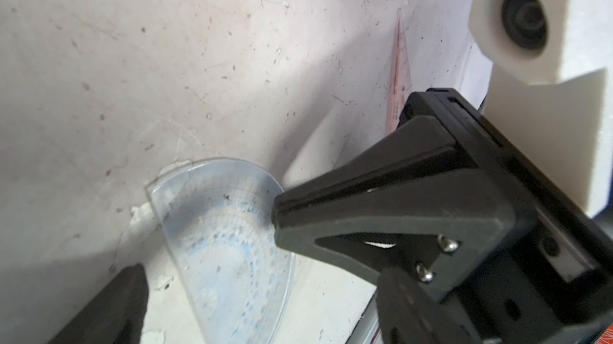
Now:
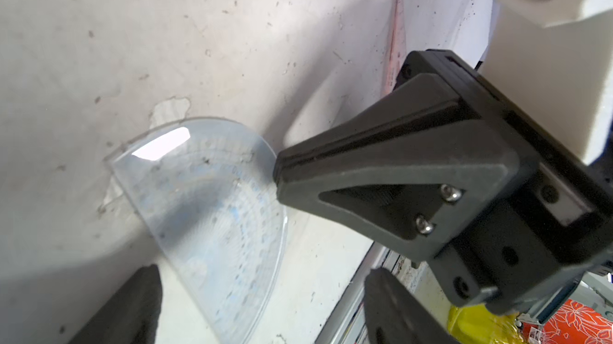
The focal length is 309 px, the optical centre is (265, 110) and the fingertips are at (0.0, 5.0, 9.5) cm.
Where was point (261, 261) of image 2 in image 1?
[267, 302]
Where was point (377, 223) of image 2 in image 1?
[376, 268]
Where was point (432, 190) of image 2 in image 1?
[429, 239]
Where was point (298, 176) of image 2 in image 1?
[293, 222]
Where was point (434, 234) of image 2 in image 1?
[435, 282]
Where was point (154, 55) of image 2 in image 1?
[158, 126]
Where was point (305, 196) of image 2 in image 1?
[301, 241]
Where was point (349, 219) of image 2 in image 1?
[348, 264]
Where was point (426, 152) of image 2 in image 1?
[417, 204]
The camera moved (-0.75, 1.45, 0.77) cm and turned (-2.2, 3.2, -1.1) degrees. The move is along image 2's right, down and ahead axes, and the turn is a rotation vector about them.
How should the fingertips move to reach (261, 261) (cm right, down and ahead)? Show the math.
Match in image 1: (267, 302)
Lens distortion: small, but non-square pixels can throw off triangulation
Depth by eye ≈ 13.6 cm
Right of the camera ≈ -0.2 cm
Down from the camera ≈ 6.2 cm
Offset = (right, down, depth) - fingertips = (-0.2, 6.2, 13.6) - (0.0, 5.0, 9.5) = (-0.2, 1.2, 4.1) cm
Would closing now pinch that exact spot? no
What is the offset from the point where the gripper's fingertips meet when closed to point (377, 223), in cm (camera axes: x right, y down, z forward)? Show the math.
Match in image 1: (376, 268)
Lens distortion: small, but non-square pixels can throw off triangulation
Depth by eye ≈ 13.6 cm
Right of the camera ≈ 4.9 cm
Down from the camera ≈ 4.7 cm
Offset = (right, down, depth) - fingertips = (4.9, 4.7, 13.6) - (0.0, 5.0, 9.5) = (4.9, -0.3, 4.1) cm
Would closing now pinch that exact spot? no
